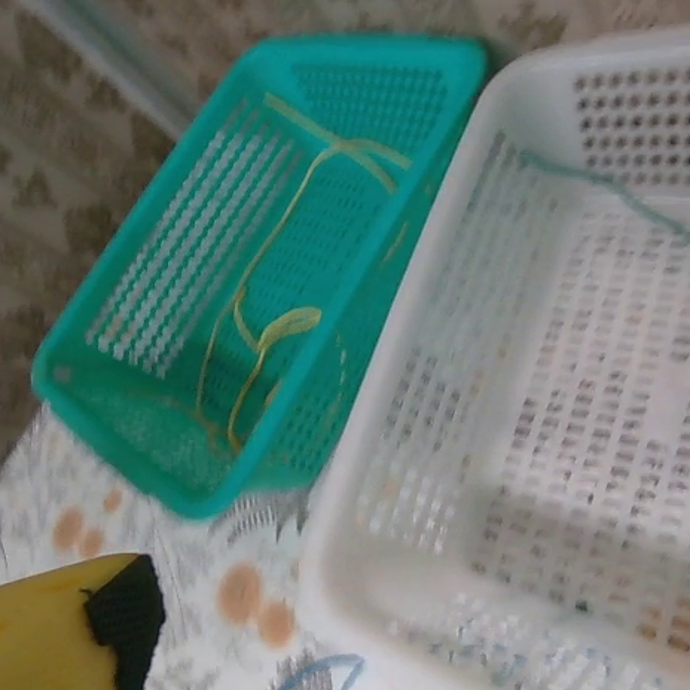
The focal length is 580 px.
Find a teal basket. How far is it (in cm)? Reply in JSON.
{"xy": [310, 164], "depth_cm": 56.5}
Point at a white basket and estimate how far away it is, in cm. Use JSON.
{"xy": [585, 387], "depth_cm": 35.9}
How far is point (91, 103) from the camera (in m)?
0.64
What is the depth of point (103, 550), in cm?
48.8
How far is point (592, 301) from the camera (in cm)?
38.0
